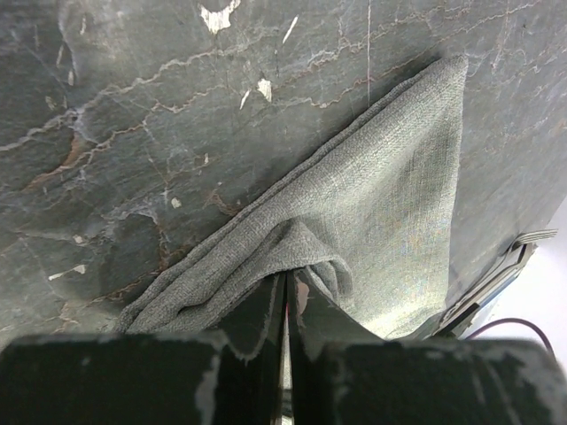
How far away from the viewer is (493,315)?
0.740 meters

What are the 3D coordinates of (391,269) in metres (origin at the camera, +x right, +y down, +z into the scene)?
(0.063, 0.033, 0.222)

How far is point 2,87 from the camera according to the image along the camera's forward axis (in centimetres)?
7.3

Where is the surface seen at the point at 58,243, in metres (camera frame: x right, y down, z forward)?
(-0.057, 0.008, 0.098)

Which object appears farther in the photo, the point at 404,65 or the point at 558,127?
the point at 558,127

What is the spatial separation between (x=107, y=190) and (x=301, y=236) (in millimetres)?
68

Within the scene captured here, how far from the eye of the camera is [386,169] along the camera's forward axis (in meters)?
0.157

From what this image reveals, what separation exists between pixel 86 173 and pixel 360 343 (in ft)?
0.271

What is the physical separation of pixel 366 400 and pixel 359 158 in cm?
11.8

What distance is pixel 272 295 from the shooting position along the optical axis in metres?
0.100

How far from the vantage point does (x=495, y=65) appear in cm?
19.3

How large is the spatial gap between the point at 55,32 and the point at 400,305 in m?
0.243

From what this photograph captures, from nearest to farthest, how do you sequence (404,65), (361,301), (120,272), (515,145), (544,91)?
(120,272) → (404,65) → (361,301) → (544,91) → (515,145)

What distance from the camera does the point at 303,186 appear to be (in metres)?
0.138

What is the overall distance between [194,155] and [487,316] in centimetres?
72.4

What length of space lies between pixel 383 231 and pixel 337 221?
0.136 ft

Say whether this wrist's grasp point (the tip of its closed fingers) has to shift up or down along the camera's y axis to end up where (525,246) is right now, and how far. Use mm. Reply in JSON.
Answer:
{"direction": "down", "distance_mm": 28}

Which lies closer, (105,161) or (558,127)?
(105,161)

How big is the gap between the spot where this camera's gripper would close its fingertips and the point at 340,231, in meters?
0.034

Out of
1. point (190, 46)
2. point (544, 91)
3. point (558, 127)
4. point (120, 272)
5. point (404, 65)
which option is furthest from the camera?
point (558, 127)

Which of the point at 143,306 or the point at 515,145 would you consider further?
the point at 515,145

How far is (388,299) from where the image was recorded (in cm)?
24.6

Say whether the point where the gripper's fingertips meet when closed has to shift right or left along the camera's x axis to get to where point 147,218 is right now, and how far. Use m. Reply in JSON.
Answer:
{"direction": "left", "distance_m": 0.040}

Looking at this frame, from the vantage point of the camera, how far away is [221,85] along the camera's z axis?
102 millimetres

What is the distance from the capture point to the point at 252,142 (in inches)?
4.70

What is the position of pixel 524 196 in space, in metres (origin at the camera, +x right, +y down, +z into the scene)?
(0.251, -0.017, 0.391)

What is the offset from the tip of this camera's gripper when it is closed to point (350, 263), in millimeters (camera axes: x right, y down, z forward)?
(34, 7, 47)
